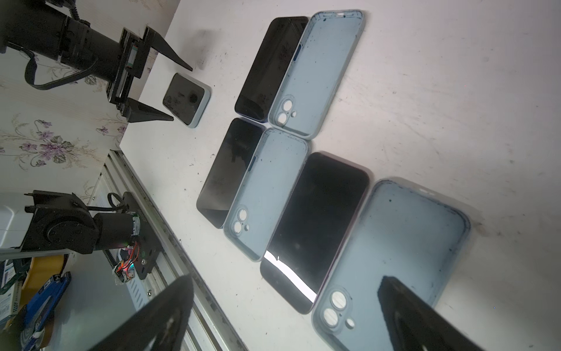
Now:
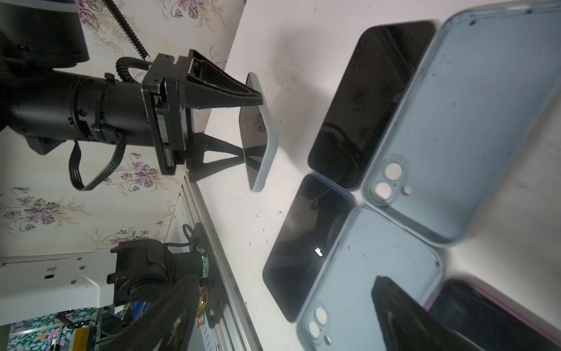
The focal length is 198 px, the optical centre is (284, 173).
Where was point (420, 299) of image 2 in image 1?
[298, 172]
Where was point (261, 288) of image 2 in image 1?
[194, 217]
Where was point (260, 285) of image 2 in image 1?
[193, 216]
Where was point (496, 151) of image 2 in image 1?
[331, 84]
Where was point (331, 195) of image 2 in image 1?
[250, 128]
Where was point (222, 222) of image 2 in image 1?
[156, 182]
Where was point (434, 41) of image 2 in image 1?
[307, 28]
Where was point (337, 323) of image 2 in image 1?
[252, 213]
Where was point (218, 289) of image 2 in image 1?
[151, 242]
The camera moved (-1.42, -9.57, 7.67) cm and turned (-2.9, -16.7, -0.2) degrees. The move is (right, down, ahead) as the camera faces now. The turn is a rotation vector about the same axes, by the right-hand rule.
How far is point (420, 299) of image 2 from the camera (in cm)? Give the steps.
In image 1: (298, 172)
Lens distortion: small, but non-square pixels can throw off triangulation
Estimated depth ≈ 13.9 cm
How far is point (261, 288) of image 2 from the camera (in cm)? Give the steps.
In image 1: (194, 217)
Lens distortion: small, but non-square pixels can throw off triangulation
Estimated depth ≈ 27.4 cm
